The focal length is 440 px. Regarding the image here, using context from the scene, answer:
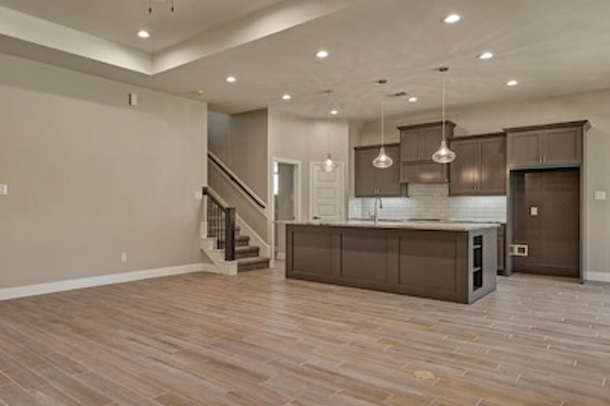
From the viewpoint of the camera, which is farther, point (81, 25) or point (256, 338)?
point (81, 25)

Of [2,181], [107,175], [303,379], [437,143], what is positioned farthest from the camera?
[437,143]

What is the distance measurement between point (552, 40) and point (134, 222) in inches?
239

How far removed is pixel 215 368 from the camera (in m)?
3.13

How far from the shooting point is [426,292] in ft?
19.4

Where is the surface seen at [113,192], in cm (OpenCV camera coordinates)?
(-297, -17, 633)

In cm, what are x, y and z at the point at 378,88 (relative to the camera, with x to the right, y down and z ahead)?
(116, -193, 768)

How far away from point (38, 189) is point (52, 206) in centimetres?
29

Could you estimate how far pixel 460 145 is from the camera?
29.5 ft

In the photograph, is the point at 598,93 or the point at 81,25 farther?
the point at 598,93

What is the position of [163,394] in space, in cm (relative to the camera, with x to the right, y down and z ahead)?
(-91, 122, 266)

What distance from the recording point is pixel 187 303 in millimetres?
5163

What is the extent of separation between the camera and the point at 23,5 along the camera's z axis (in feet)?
14.5

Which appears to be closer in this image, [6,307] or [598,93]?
[6,307]

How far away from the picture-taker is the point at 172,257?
7300mm

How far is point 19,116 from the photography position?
5.17 meters

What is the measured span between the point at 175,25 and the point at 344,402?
460cm

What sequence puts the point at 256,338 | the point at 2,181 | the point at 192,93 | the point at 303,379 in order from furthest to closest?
the point at 192,93
the point at 2,181
the point at 256,338
the point at 303,379

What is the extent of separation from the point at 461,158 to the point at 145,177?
19.6 ft

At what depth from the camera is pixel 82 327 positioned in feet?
13.0

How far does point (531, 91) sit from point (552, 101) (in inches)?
26.2

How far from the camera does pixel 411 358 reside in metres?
3.61

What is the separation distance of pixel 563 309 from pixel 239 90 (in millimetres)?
5418
